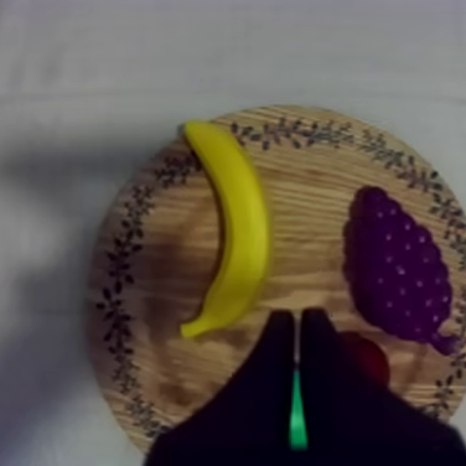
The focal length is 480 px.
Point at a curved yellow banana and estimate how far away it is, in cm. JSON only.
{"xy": [234, 290], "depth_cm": 34.0}
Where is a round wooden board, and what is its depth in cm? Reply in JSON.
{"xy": [321, 154], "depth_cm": 37.4}
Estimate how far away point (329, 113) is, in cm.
37.1
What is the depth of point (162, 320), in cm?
35.7
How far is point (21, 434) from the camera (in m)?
0.33
